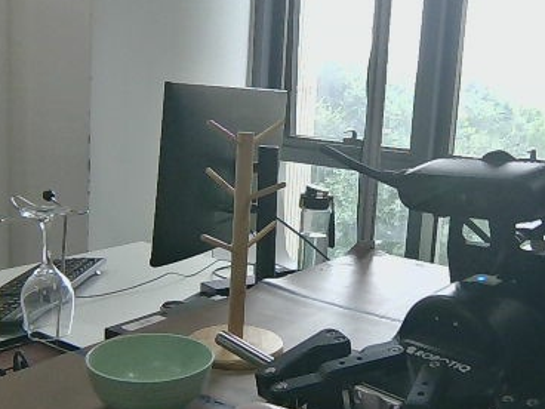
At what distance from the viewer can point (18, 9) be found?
9.000ft

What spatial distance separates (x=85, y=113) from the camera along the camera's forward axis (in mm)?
2659

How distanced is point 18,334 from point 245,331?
0.380 meters

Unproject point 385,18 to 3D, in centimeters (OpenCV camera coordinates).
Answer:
(25.6, -42.2, 154.5)

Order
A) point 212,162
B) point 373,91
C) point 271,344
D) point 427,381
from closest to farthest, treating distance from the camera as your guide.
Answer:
point 427,381, point 271,344, point 212,162, point 373,91

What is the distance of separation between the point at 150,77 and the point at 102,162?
419mm

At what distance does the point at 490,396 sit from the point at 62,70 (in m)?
2.600

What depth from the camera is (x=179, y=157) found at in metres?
1.237

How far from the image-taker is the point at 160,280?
1660mm

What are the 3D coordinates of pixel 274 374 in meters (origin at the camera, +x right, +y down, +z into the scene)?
(0.001, 0.091, 0.370)

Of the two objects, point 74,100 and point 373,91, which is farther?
point 74,100

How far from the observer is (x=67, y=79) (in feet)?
8.785

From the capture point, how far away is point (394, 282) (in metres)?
1.384

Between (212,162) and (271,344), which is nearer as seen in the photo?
(271,344)

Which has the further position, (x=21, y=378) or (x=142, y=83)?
(x=142, y=83)

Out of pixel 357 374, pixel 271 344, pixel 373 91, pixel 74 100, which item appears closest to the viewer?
pixel 357 374

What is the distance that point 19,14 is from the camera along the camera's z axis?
2743 millimetres

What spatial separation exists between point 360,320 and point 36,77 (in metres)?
2.033

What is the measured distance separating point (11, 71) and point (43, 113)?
22.4 centimetres

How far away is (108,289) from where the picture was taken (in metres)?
1.571

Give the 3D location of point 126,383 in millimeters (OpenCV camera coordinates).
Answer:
(-150, 185, 735)

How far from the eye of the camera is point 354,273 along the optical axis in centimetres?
143.8

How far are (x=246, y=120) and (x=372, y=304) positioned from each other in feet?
1.531
